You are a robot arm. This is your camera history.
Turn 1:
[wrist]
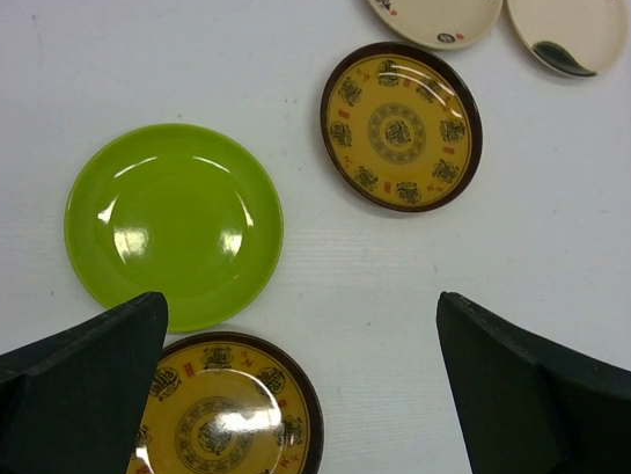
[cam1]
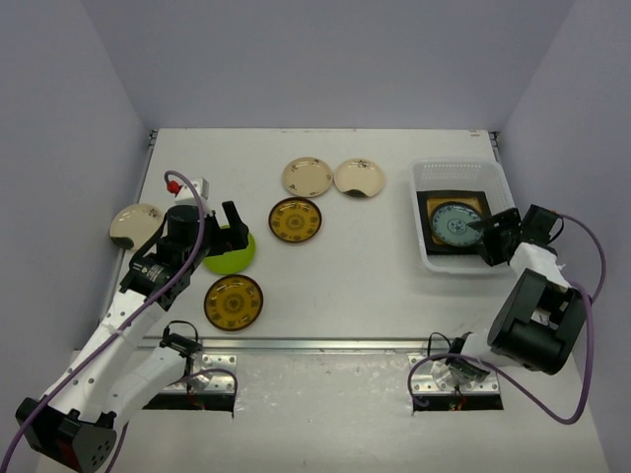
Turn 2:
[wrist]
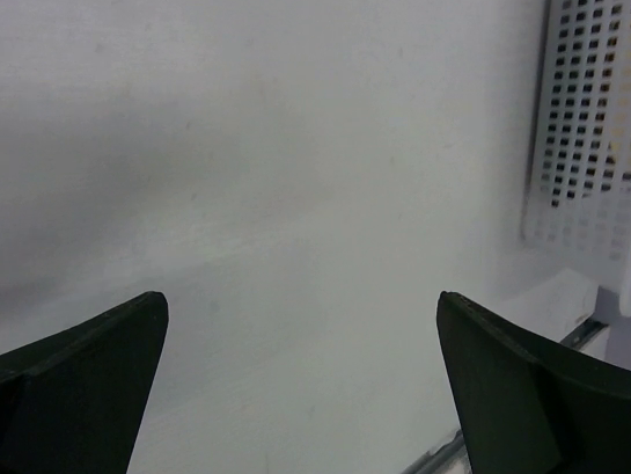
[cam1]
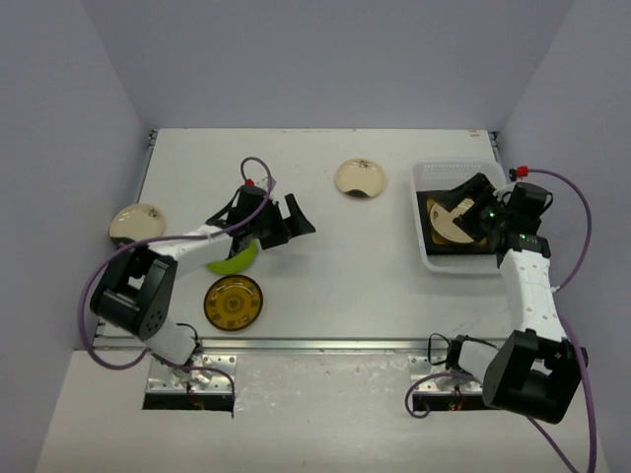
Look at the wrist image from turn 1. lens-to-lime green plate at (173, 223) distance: 33 centimetres
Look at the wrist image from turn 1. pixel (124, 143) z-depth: 32 centimetres
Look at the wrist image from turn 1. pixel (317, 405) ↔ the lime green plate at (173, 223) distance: 17 centimetres
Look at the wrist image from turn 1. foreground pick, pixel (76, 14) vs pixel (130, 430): pixel (130, 430)
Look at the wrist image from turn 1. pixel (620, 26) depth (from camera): 49 centimetres
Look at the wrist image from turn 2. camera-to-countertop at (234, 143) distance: 21 centimetres
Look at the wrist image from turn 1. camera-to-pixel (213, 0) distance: 37 centimetres
